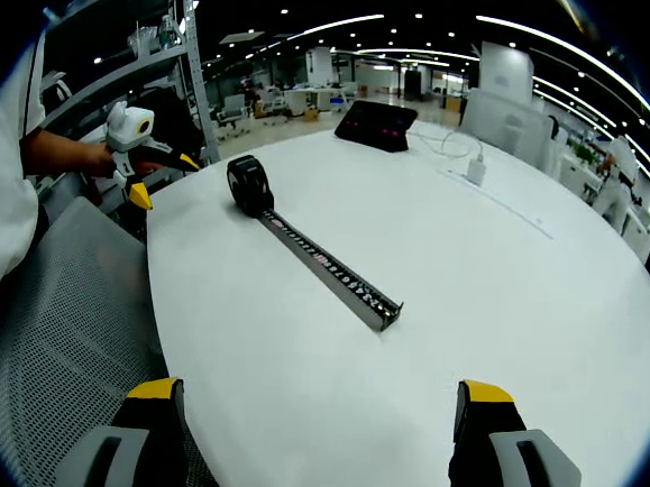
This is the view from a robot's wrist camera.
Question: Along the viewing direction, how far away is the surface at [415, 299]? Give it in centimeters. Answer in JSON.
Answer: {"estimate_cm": 21.1}

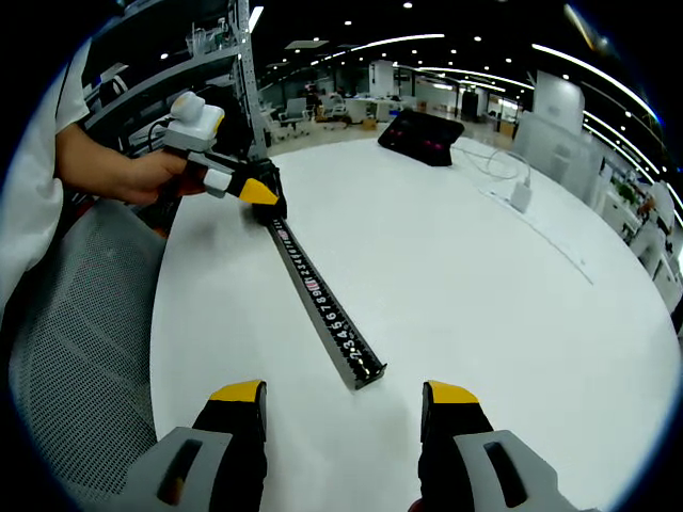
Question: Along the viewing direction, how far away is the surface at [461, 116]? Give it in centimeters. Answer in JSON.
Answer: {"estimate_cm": 414.4}

